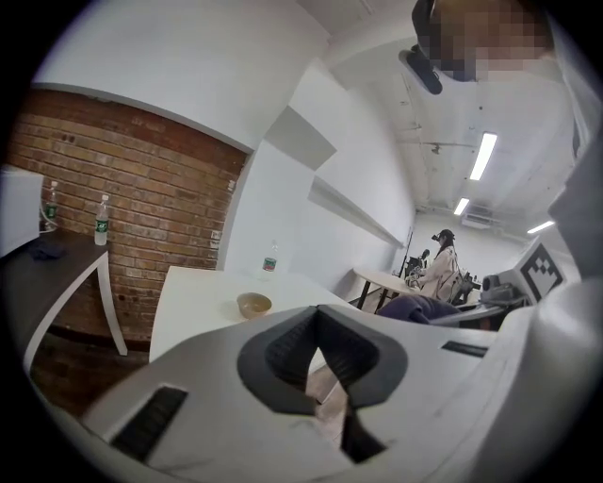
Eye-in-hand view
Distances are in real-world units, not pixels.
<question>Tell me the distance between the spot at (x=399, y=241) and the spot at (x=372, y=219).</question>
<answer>Best guess: 209.0cm.</answer>
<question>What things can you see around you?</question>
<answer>I can see tables, a bowl, plastic bottles, a brick wall, ceiling lights, a person in the background and part of another person up close.</answer>
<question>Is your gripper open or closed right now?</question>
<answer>My gripper looks partly open, with a gap between its jaws.</answer>
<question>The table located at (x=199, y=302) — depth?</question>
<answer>It's 36.7cm away.</answer>
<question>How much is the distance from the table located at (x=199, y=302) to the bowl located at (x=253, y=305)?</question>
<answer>They're about 18.4cm apart.</answer>
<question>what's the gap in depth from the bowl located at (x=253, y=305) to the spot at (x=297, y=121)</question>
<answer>Roughly 14.5cm.</answer>
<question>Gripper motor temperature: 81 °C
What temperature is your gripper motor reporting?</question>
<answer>My gripper motor is reporting 81 °C.</answer>
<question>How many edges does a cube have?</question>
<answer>Twelve edges.</answer>
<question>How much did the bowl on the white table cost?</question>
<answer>I can't tell its price from a photo.</answer>
